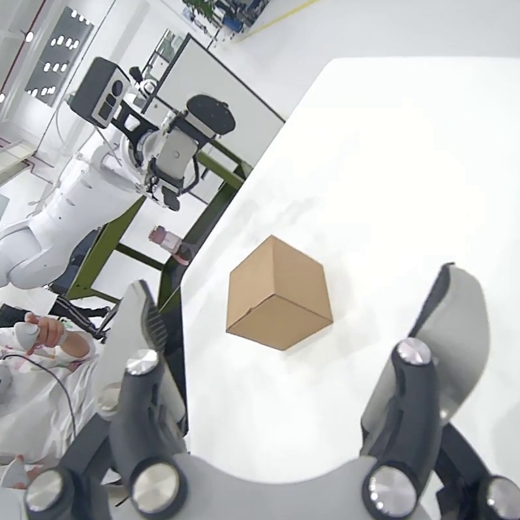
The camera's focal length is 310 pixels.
Give your best guess for how wide the cardboard @ (278, 300) is.
approx. 12.1 cm
